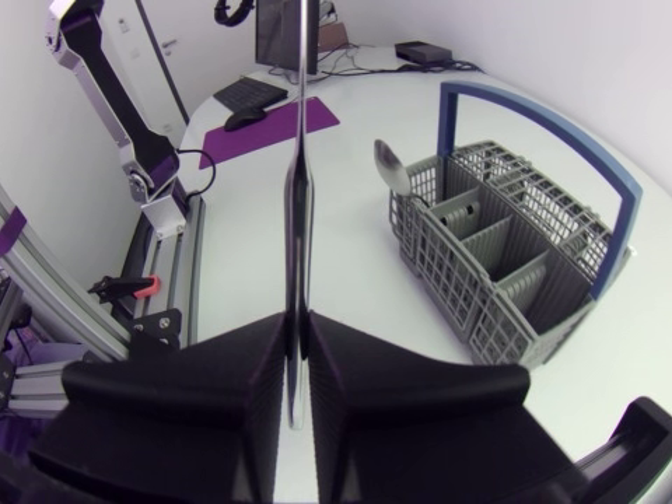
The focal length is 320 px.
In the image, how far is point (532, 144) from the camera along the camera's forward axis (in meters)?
0.53

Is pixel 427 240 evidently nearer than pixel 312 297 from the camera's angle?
Yes

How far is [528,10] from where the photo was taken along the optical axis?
534mm

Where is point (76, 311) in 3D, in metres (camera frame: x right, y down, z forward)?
(-0.203, 0.051, 0.187)

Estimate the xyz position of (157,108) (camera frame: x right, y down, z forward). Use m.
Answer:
(-1.552, -1.268, 2.278)

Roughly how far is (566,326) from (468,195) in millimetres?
161

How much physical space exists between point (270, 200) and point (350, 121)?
31.6cm

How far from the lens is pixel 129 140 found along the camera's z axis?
1.157ft

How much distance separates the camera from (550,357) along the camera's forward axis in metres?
0.25

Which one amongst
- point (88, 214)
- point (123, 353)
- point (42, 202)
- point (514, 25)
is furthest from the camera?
point (88, 214)

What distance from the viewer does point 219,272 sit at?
1.428 ft

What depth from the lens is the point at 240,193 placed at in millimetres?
569

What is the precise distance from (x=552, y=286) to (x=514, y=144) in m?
0.42

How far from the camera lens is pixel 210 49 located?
2081 mm

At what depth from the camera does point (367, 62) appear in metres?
1.09

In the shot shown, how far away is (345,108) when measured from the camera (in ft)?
2.53

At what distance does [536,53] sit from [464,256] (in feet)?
2.57

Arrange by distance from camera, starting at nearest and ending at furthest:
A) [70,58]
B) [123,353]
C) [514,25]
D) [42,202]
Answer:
[123,353] → [70,58] → [514,25] → [42,202]

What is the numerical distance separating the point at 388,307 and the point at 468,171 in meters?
0.17

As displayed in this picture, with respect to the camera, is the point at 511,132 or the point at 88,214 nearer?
the point at 511,132

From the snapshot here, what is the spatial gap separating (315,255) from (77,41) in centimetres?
46.2

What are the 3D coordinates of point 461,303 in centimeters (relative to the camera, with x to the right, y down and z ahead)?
(11.2, 4.6, 26.5)
